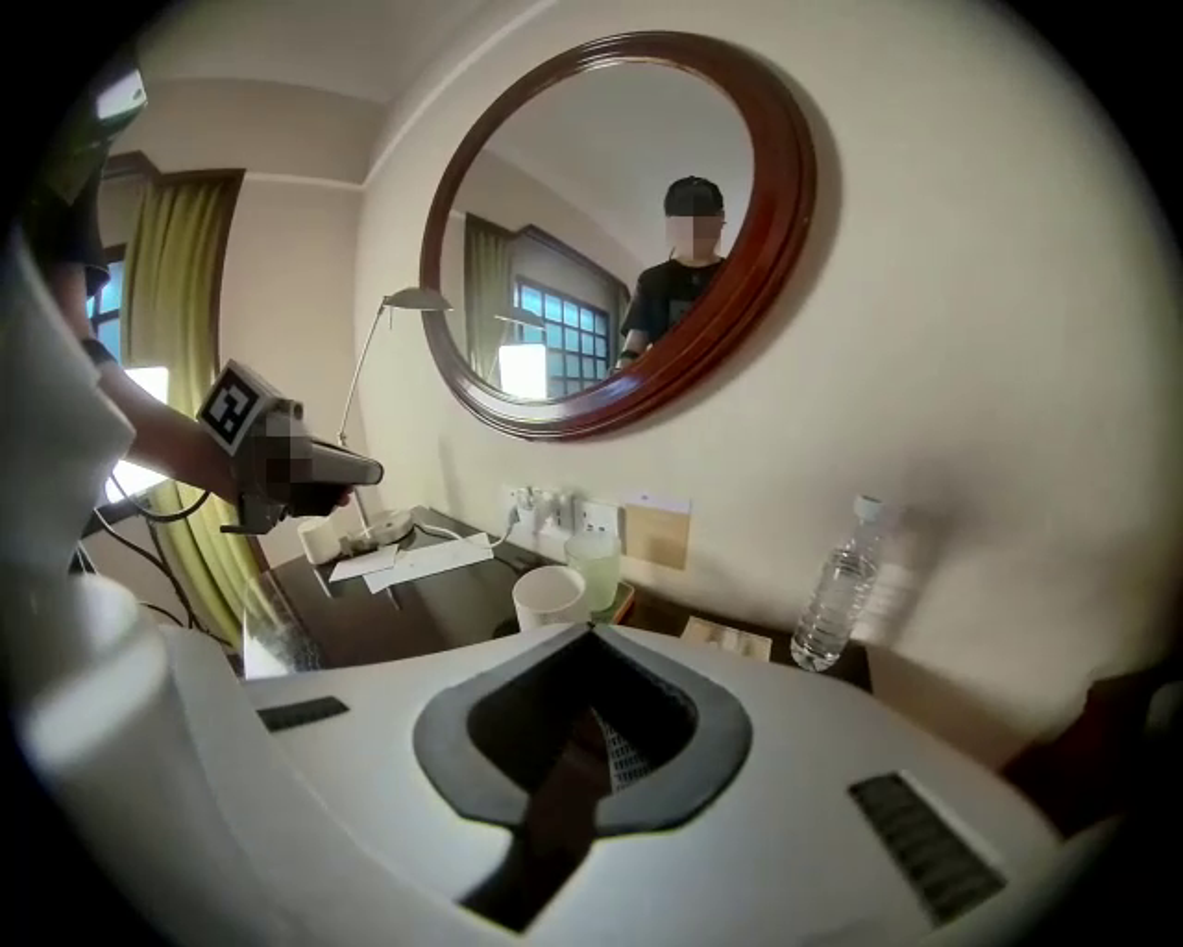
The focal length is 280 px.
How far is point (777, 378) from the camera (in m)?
0.273
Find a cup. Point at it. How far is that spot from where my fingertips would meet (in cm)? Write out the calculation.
Where the fingertips would meet: at (579, 610), depth ≈ 10.7 cm
Cup: at (549, 594), depth ≈ 31.0 cm
Forward = object depth - fingertip depth = 31.0 - 10.7 = 20.3 cm
Right of the fingertips ≈ -4.8 cm
Down from the fingertips ≈ 8.1 cm
Distance = √(forward² + right² + down²) = √(20.3² + (-4.8)² + 8.1²) = 22.4 cm
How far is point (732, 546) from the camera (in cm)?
35.3
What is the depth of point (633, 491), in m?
0.415
